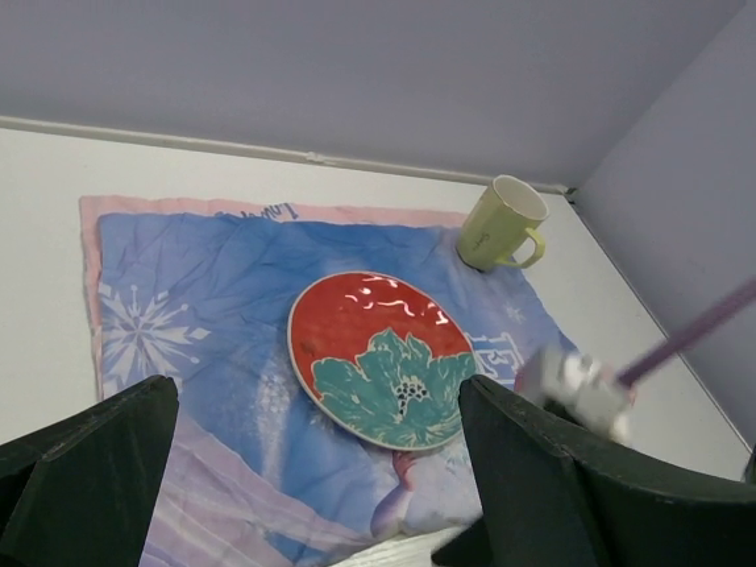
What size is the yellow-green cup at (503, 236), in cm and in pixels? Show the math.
Real span: about 12.0 cm
Edges: (487, 270), (529, 186)
Span in pixels = sqrt((529 - 487)^2 + (270 - 186)^2) = 94 px
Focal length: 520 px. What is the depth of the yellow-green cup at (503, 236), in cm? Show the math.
Depth = focal length * real span / span in pixels = 520 * 12.0 / 94 = 66.4 cm
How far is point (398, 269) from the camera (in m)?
0.640
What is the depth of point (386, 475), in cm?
46.3
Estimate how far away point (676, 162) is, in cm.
82.4
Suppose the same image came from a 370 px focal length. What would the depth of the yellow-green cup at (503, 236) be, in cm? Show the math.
Depth = focal length * real span / span in pixels = 370 * 12.0 / 94 = 47.2 cm
